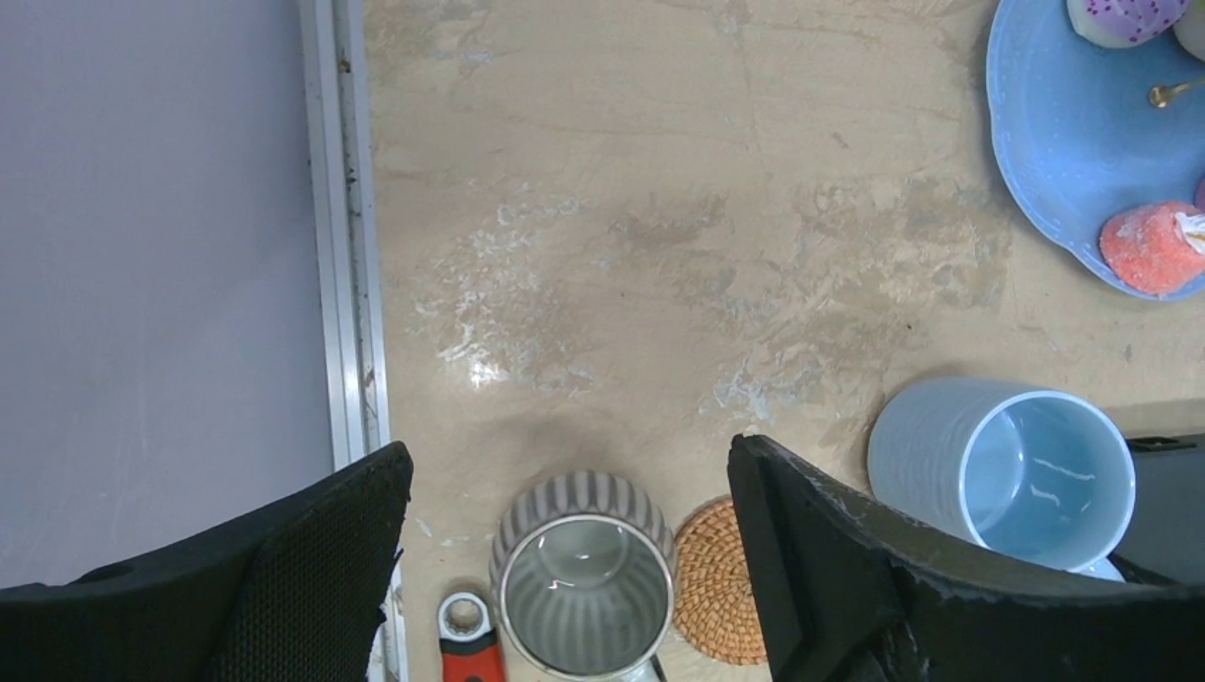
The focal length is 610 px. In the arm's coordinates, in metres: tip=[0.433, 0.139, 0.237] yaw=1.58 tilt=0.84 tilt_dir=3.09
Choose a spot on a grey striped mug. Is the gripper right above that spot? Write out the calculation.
Grey striped mug: pixel (583, 564)
Spot straight below the gripper: (571, 390)
Offset right in the picture ≈ 0.007 m
Offset up in the picture ≈ -0.105 m
Picture right, in the arm's axes = (cos(yaw), sin(yaw)) = (cos(1.58), sin(1.58)) = (-0.009, 1.000)
Picture up, in the arm's axes = (-sin(yaw), cos(yaw)) = (-1.000, -0.009)
Move = offset right × picture right + offset up × picture up = 0.007 × (-0.009, 1.000) + (-0.105) × (-1.000, -0.009) = (0.105, 0.008) m
New position = tip + move = (0.433, 0.139) + (0.105, 0.008) = (0.538, 0.147) m
Length of the move = √(0.105² + 0.008²) = 0.105 m
Lined up (within 0.02 m)? 0.105 ≥ 0.02, so no
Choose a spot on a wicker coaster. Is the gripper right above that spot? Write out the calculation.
Wicker coaster: pixel (716, 621)
Spot straight below the gripper: (571, 390)
Offset right in the picture ≈ 0.090 m
Offset up in the picture ≈ -0.143 m
Picture right, in the arm's axes = (cos(yaw), sin(yaw)) = (cos(1.58), sin(1.58)) = (-0.009, 1.000)
Picture up, in the arm's axes = (-sin(yaw), cos(yaw)) = (-1.000, -0.009)
Move = offset right × picture right + offset up × picture up = 0.090 × (-0.009, 1.000) + (-0.143) × (-1.000, -0.009) = (0.142, 0.091) m
New position = tip + move = (0.433, 0.139) + (0.142, 0.091) = (0.575, 0.230) m
Length of the move = √(0.142² + 0.091²) = 0.169 m
Lined up (within 0.02 m)? 0.169 ≥ 0.02, so no
